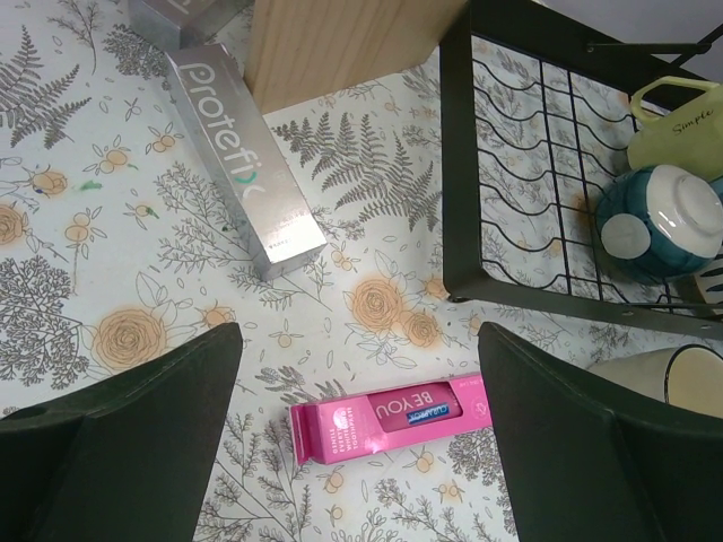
Edge to edge, the silver toothpaste box at (232,138) spans 5.1 cm.
Measured along its longest side, the silver toothpaste box at (232,138) is about 17.1 cm.
The pink Curaprox toothpaste box at (365,424) lies at a distance from the silver toothpaste box at (232,138) of about 20.8 cm.
